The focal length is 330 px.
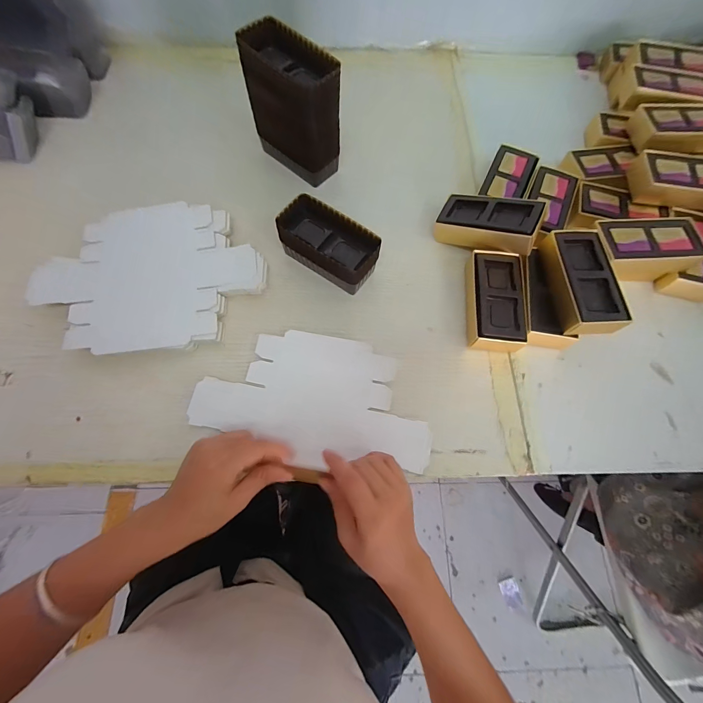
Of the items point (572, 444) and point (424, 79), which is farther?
point (424, 79)

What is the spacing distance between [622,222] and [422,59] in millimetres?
434

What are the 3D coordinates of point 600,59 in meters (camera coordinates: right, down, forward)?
(0.432, -0.507, 0.573)

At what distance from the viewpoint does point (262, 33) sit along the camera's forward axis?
372mm

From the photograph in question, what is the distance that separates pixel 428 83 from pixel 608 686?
1413mm

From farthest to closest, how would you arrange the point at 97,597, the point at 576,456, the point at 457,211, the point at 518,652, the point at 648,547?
the point at 518,652
the point at 648,547
the point at 457,211
the point at 576,456
the point at 97,597

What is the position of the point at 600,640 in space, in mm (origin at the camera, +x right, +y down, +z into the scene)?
(646, 749, 857)

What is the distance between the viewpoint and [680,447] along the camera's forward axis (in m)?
0.346

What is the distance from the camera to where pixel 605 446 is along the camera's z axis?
1.133 ft

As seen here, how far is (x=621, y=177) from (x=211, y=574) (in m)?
0.726

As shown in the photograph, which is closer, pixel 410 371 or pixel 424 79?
pixel 410 371

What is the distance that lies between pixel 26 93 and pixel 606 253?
30.04 inches

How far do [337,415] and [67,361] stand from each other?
0.300 meters

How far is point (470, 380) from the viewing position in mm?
367

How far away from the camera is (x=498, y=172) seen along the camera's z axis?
1.453ft

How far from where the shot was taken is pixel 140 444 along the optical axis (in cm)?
34.3

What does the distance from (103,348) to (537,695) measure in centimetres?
123.2

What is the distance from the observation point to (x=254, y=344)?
371 millimetres

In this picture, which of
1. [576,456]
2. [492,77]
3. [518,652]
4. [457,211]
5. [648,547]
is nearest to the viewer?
[576,456]

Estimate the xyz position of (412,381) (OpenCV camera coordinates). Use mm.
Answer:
(66, 32, 358)

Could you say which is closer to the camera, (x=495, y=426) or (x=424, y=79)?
(x=495, y=426)

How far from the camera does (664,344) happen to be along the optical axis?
39.3 cm

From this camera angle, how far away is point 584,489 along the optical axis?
65.1 centimetres
